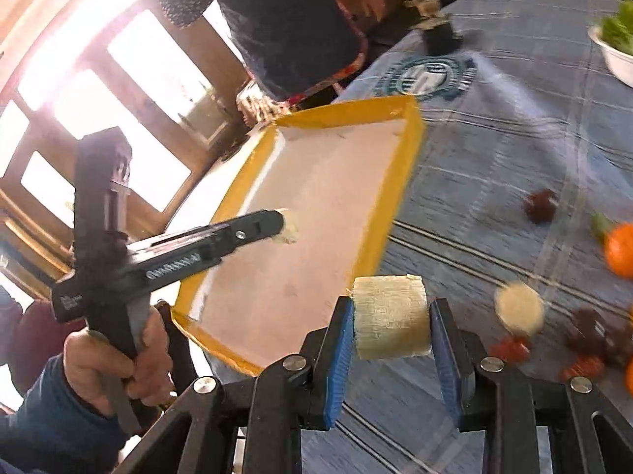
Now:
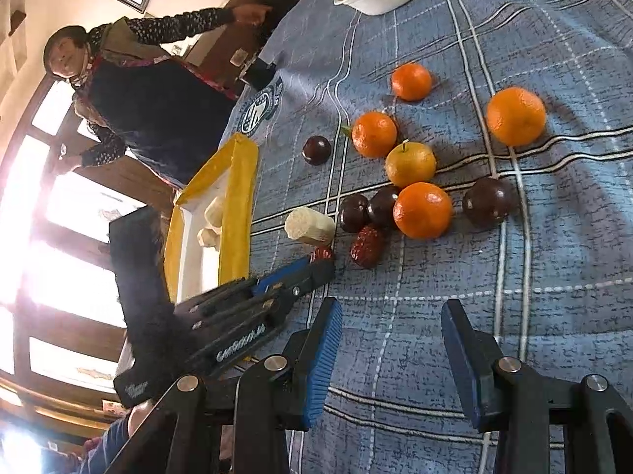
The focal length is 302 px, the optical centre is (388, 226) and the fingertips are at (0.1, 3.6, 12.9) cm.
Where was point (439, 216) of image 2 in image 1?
out of view
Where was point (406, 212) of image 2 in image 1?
out of view
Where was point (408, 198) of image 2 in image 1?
out of view
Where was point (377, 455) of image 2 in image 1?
out of view
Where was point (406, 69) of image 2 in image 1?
out of view
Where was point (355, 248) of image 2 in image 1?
[574, 370]
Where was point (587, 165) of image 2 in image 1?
out of view
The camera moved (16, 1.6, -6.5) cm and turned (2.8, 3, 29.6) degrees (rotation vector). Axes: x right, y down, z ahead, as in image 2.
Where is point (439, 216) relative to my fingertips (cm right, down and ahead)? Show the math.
Same point in image 1: out of view, so can't triangulate
Depth ≈ 17.2 cm
Right of the camera = (x - centre x) · depth / focal length = (439 - 388) · 17.2 / 302 = 2.9 cm
Down from the camera = (y - centre y) · depth / focal length = (216 - 226) · 17.2 / 302 = -0.6 cm
Offset = (right, down, depth) - fingertips = (2.9, -0.6, 17.2) - (0.1, 3.6, 12.9) = (2.8, -4.2, 4.3) cm
Would the fingertips close on that exact spot? no
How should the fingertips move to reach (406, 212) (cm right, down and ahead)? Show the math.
Same point in image 1: out of view, so can't triangulate
Depth ≈ 17.8 cm
Right of the camera = (x - centre x) · depth / focal length = (406 - 388) · 17.8 / 302 = 1.1 cm
Down from the camera = (y - centre y) · depth / focal length = (212 - 226) · 17.8 / 302 = -0.8 cm
Offset = (right, down, depth) - fingertips = (1.1, -0.8, 17.8) - (0.1, 3.6, 12.9) = (1.0, -4.4, 4.9) cm
Would the fingertips close on that exact spot? no
